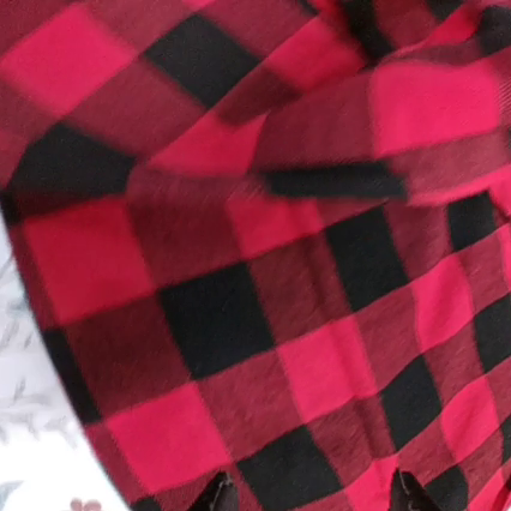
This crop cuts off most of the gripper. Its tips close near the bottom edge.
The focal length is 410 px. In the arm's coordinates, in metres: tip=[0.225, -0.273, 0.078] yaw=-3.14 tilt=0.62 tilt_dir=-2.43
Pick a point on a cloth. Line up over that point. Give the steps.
Cloth: at (299, 221)
Going straight down, the gripper lands at: (226, 401)
Gap right in the image ≈ 0.034 m
Gap up in the image ≈ 0.074 m
Image right, in the arm's axes = (cos(yaw), sin(yaw)) = (cos(-3.14), sin(-3.14)) = (-1.000, -0.002)
Image up, in the arm's axes = (-sin(yaw), cos(yaw)) = (0.002, -1.000)
Move = gap right × image right + gap up × image up = 0.034 × (-1.000, -0.002) + 0.074 × (0.002, -1.000) = (-0.034, -0.074) m
Target = tip + move = (0.225, -0.273) + (-0.034, -0.074) = (0.191, -0.347) m
Length of the move = √((-0.034)² + (-0.074)²) = 0.081 m
Lined up before moving (within 0.02 m)? 0.081 ≥ 0.02, so no
